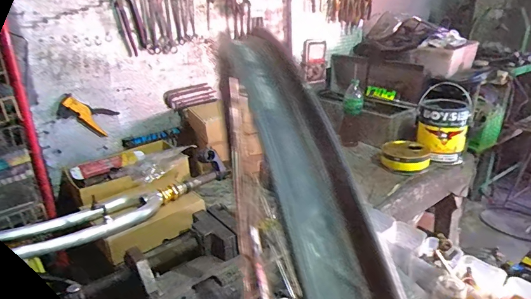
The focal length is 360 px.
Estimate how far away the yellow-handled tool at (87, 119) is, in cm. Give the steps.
Edges: (64, 95), (117, 115)
Real size parallel to the image plane ≈ 18.0 cm
Size in the image = √((117 - 64)² + (115 - 95)²) = 57 px
Depth = focal length × real size / size in the image = 360 × 18.0 / 57 = 113.7 cm
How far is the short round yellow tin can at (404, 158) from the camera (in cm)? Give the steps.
Edges: (379, 156), (430, 156)
Real size parallel to the image plane ≈ 18.6 cm
Size in the image = 430 - 379 = 51 px
Depth = focal length × real size / size in the image = 360 × 18.6 / 51 = 131.3 cm
